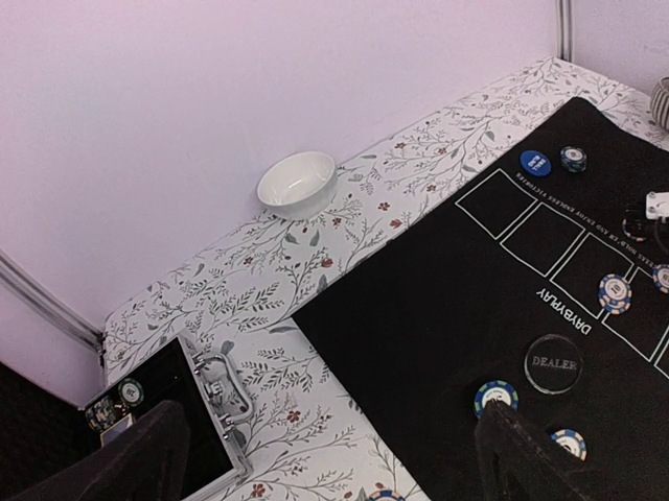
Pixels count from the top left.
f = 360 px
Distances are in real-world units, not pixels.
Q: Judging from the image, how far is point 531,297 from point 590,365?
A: The direct distance between point 531,297 and point 590,365 works out to 9.9 centimetres.
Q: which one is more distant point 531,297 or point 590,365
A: Checking point 531,297 against point 590,365, the farther from the camera turns out to be point 531,297.
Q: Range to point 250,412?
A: In camera coordinates, point 250,412 has a depth of 35.7 centimetres.
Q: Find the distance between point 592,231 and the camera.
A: In this image, the depth of point 592,231 is roughly 35.8 centimetres.
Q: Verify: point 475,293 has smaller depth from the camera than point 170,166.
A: yes
